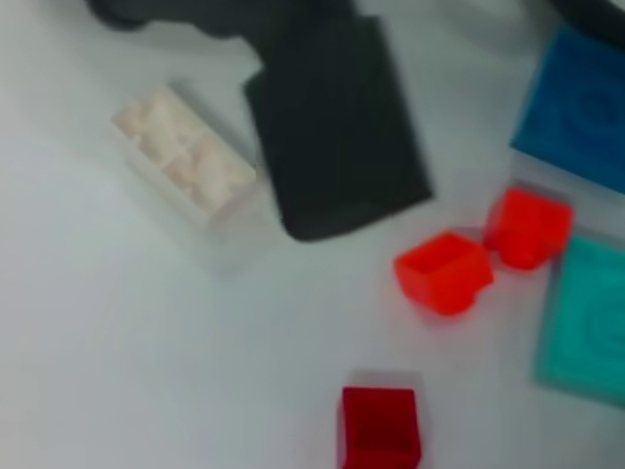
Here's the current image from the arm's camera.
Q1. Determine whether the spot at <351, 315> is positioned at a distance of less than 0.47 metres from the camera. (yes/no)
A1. yes

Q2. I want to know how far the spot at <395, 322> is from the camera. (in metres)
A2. approximately 0.230 metres

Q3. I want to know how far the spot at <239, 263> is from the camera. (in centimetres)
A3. approximately 23.0 centimetres

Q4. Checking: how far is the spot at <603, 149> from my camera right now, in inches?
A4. approximately 9.4 inches

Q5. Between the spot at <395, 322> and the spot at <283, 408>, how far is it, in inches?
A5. approximately 1.3 inches

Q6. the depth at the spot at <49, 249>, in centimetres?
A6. approximately 22.5 centimetres

